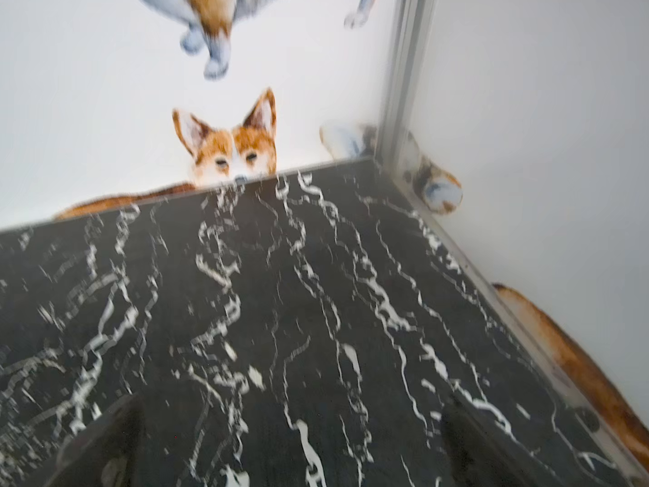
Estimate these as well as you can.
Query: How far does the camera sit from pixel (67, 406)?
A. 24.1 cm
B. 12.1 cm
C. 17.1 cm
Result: A.
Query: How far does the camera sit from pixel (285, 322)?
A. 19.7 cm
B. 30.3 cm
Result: B.
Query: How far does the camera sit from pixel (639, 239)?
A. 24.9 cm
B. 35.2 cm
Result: A.
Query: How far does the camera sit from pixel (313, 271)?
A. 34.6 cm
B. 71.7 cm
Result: A.
